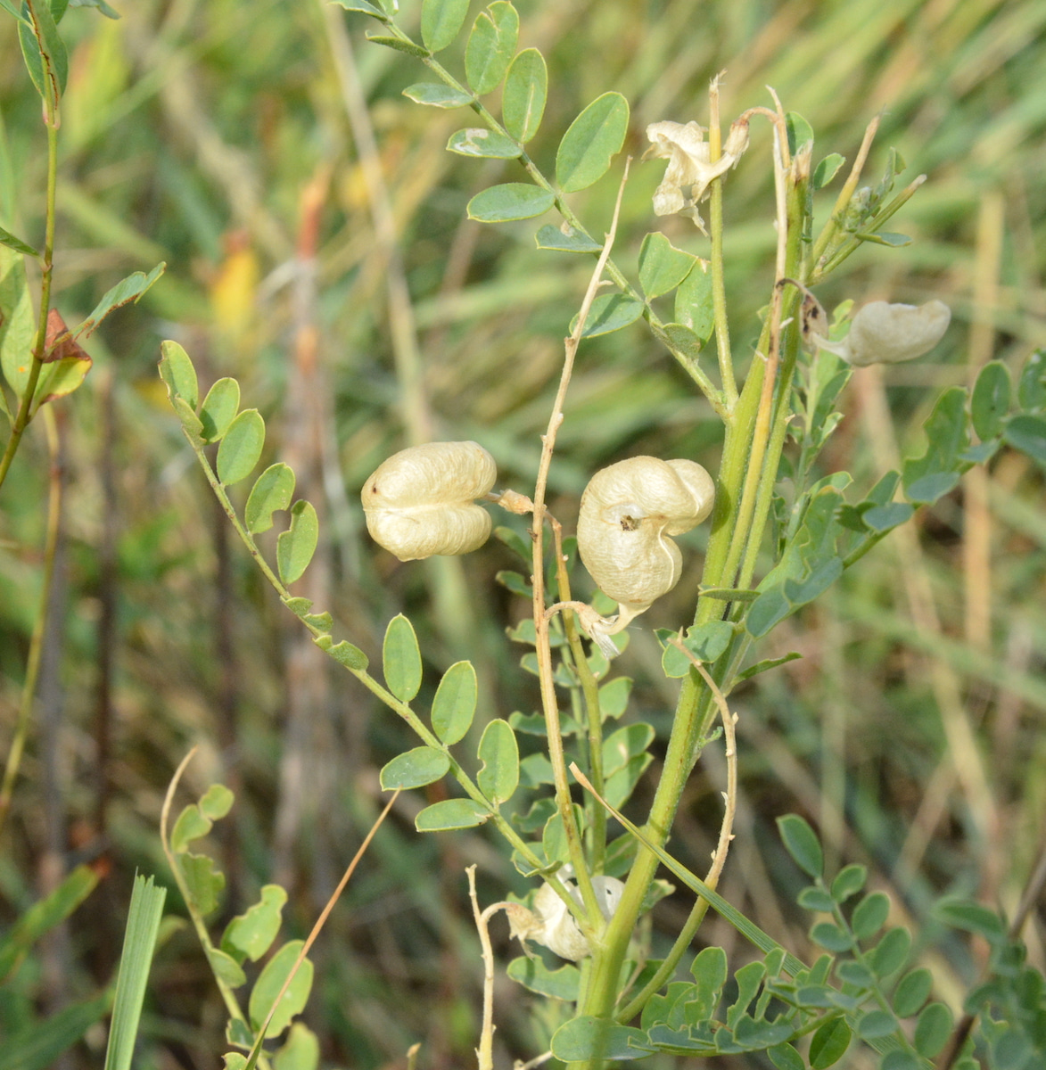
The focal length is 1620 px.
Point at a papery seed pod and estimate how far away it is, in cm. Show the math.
Location: (639, 525)
Edges: (607, 594), (671, 461)
Size in the image = sqrt((671 - 607)**2 + (594 - 461)**2) = 148 px
Actual size ~ 2.0 cm
Distance = focal length * actual size / size in the image = 1620 * 2.0 / 148 = 21.9 cm
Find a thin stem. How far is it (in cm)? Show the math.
Location: (541, 608)
Edges: (584, 929), (627, 169)
Size in the image = sqrt((627 - 584)**2 + (929 - 169)**2) = 761 px
Actual size ~ 10.5 cm
Distance = focal length * actual size / size in the image = 1620 * 10.5 / 761 = 22.4 cm
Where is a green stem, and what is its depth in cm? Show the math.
Location: (365, 676)
Edges: (185, 432), (564, 894)
Size in the image = sqrt((564 - 185)**2 + (894 - 432)**2) = 598 px
Actual size ~ 8.5 cm
Distance = focal length * actual size / size in the image = 1620 * 8.5 / 598 = 23.0 cm
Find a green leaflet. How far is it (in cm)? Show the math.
Location: (591, 143)
Edges: (563, 191), (621, 94)
Size in the image = sqrt((621 - 563)**2 + (191 - 94)**2) = 113 px
Actual size ~ 1.7 cm
Distance = focal length * actual size / size in the image = 1620 * 1.7 / 113 = 24.4 cm
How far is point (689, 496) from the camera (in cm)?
21.3
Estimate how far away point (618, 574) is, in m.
0.220
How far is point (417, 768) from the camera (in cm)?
23.4
